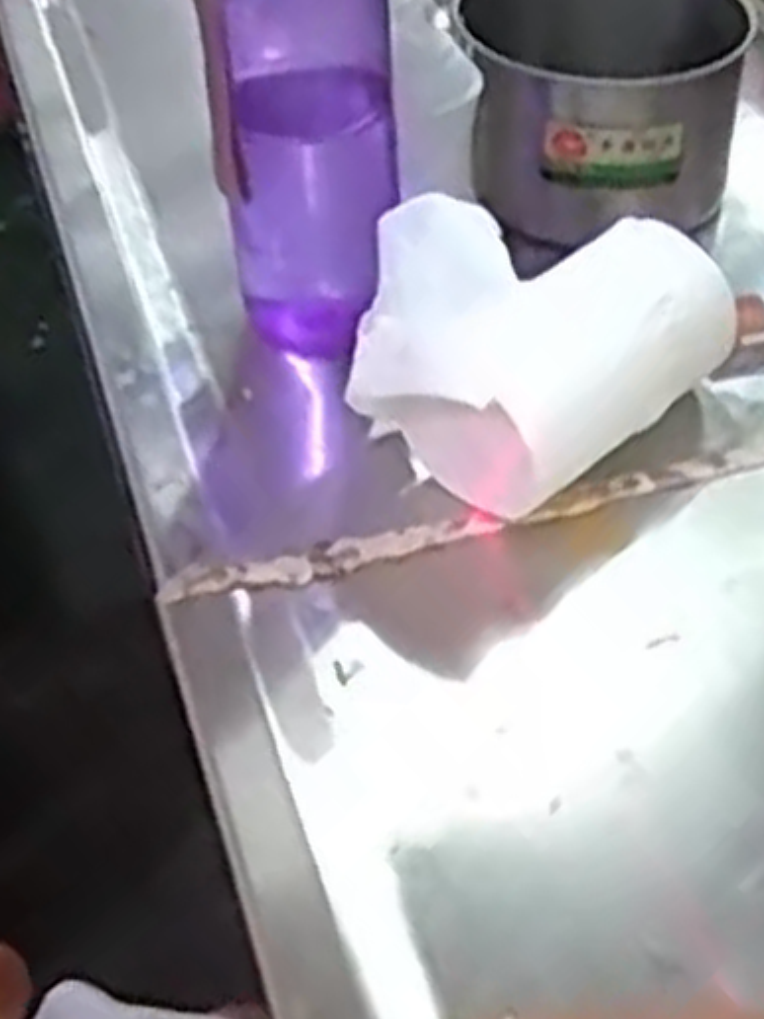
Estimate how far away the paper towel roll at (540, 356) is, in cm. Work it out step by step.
Edges: (351, 354), (731, 354)
Real size ≈ 15.0 cm
Apparent size = 731 − 351 = 380 px
Focal length ≈ 1490 px
Distance from the camera = focal length × real size ÷ apparent size = 1490 × 15.0 ÷ 380 = 58.8 cm
